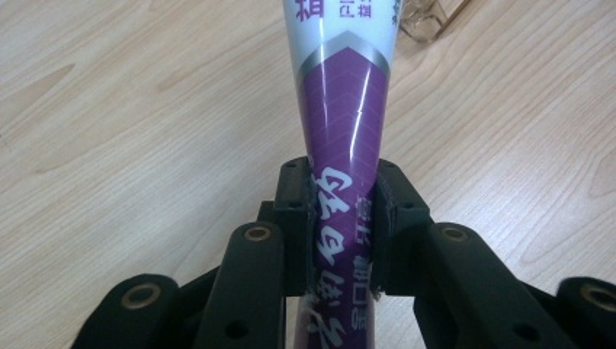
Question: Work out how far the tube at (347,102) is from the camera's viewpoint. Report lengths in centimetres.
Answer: ~8.5 centimetres

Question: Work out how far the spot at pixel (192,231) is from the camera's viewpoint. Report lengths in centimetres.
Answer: ~18.6 centimetres

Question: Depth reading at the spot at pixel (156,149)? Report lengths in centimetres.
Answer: ~19.7 centimetres

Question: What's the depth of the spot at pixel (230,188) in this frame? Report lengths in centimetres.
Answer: ~19.1 centimetres

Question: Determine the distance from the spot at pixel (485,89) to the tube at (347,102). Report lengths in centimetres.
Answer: ~16.0 centimetres

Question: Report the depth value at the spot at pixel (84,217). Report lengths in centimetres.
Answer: ~18.9 centimetres

